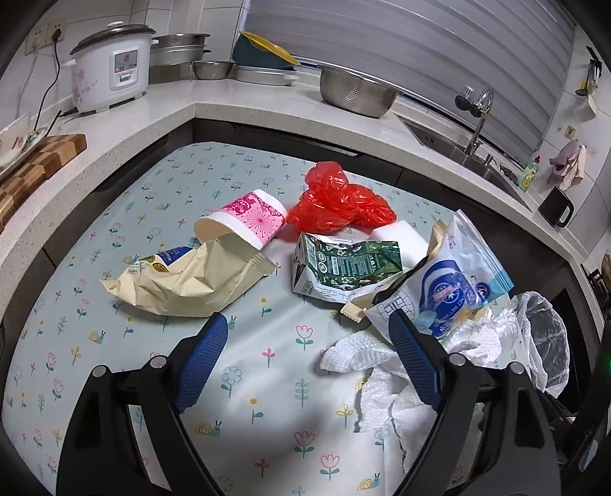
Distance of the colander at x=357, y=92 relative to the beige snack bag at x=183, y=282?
About 63 cm.

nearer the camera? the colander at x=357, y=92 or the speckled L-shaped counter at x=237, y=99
The speckled L-shaped counter.

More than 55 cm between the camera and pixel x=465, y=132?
Yes.

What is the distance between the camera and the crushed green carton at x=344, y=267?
About 24 cm.

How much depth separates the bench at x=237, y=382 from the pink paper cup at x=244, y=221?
About 6 cm.

